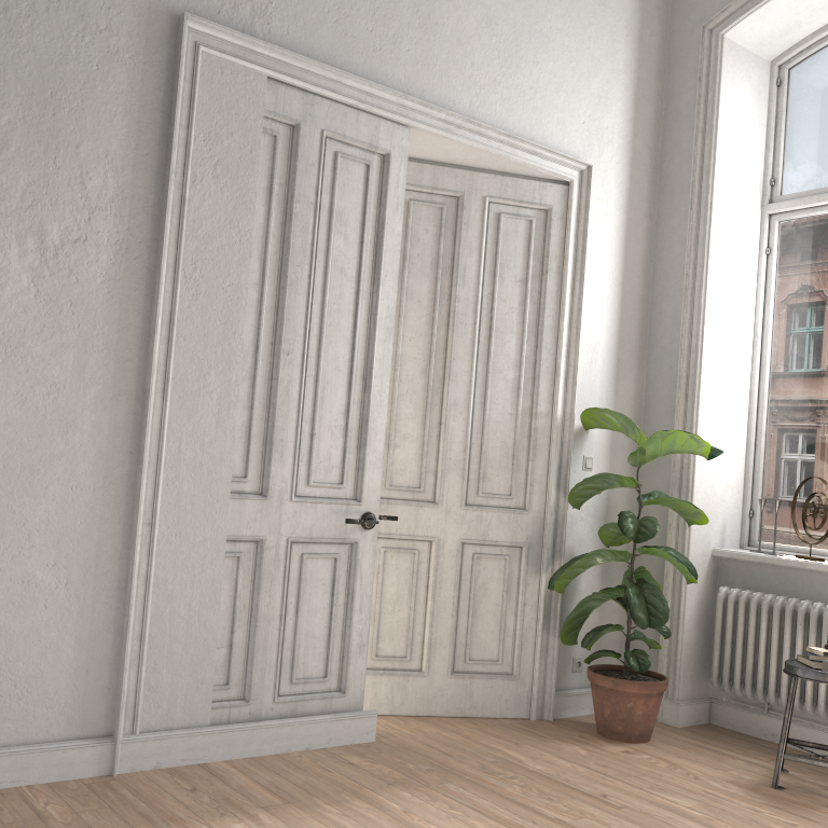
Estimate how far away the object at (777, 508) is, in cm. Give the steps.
Endpoints: (778, 497), (776, 554)
Actual size ≈ 30.2 cm
Apparent size = sqrt((778 - 776)^2 + (554 - 497)^2) = 57 px
Focal length ≈ 960 px
Distance = focal length * actual size / apparent size = 960 * 30.2 / 57 = 508.6 cm
